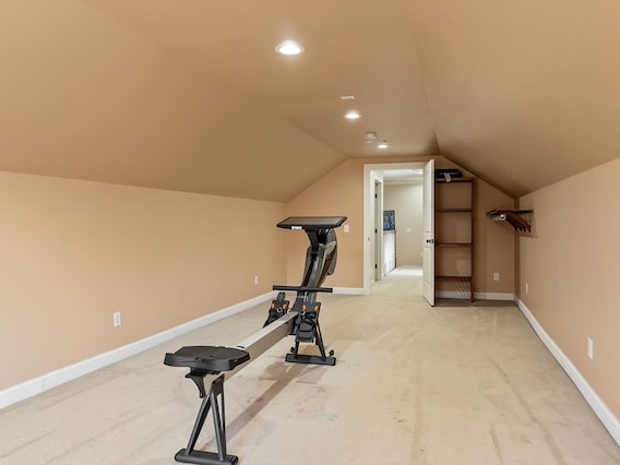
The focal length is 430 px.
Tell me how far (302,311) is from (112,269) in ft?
5.19

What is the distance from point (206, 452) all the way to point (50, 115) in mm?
1992

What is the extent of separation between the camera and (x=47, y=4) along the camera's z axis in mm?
1787

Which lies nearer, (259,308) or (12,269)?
(12,269)

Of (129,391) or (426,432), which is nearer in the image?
(426,432)

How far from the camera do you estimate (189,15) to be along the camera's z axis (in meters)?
2.04

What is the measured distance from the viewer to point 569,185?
10.1 feet

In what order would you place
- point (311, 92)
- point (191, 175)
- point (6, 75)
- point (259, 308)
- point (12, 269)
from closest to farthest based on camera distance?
point (6, 75), point (12, 269), point (311, 92), point (191, 175), point (259, 308)

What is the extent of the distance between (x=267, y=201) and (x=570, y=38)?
508 centimetres

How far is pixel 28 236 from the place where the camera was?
2884mm

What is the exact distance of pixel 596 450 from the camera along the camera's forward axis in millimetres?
2100

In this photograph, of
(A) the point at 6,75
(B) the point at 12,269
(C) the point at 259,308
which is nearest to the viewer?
(A) the point at 6,75

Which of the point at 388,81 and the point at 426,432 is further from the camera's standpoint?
the point at 388,81

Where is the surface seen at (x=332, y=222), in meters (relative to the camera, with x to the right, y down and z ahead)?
(0.19, -0.09, 3.55)

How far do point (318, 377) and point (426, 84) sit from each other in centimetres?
224

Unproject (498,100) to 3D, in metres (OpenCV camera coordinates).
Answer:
(1.11, -0.78, 2.52)

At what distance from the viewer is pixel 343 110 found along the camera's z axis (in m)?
3.81

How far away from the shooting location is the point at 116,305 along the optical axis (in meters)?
3.58

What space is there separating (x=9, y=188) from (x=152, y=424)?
1708mm

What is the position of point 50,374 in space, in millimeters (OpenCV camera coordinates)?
(-1764, 970, 2993)

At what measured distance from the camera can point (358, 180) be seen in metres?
6.62

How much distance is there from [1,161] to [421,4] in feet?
8.17

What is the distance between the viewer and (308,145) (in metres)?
5.16
